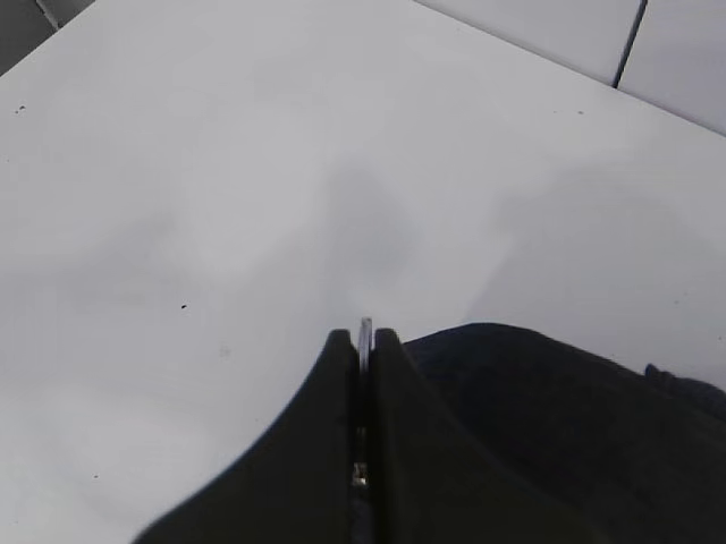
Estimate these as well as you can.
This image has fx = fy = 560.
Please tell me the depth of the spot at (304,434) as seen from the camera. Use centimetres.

Roughly 7.8 centimeters.

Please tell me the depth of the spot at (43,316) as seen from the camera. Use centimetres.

Roughly 37.8 centimeters.

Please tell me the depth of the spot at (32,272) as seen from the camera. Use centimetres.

Roughly 39.6 centimeters.

